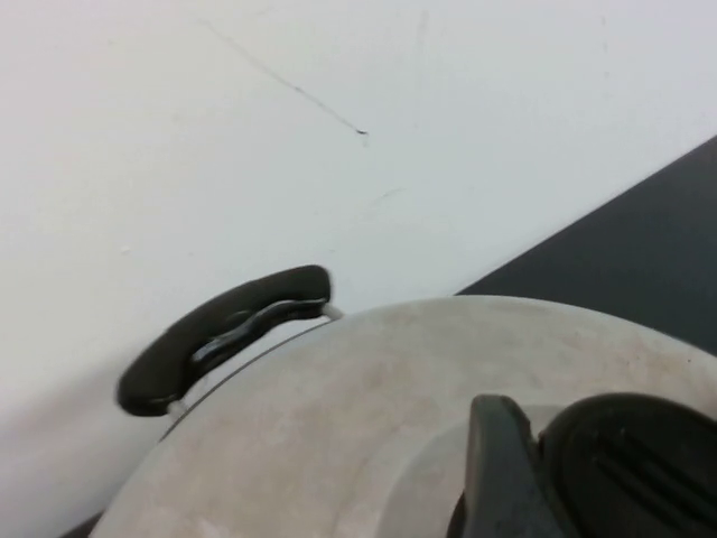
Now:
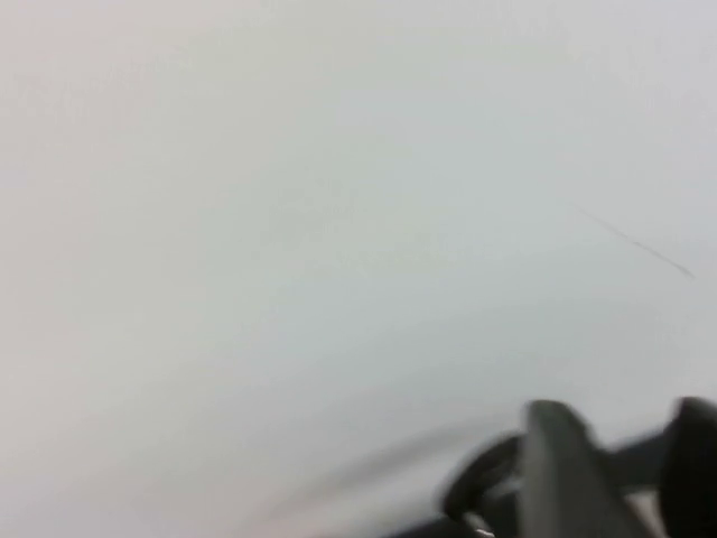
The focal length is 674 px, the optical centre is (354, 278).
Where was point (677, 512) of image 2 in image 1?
on the gripper
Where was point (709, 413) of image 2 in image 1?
on the gripper
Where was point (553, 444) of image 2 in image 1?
on the gripper
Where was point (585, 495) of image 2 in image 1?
on the gripper
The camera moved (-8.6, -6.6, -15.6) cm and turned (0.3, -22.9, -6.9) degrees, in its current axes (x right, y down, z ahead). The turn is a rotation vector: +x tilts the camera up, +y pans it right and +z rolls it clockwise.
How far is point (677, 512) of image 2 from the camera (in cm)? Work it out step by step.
Same point in image 1: it moves with the camera, so can't triangulate
Depth by eye ≈ 10.9 cm
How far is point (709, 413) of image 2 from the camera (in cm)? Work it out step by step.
Same point in image 1: it moves with the camera, so can't triangulate
Depth by eye ≈ 10.4 cm
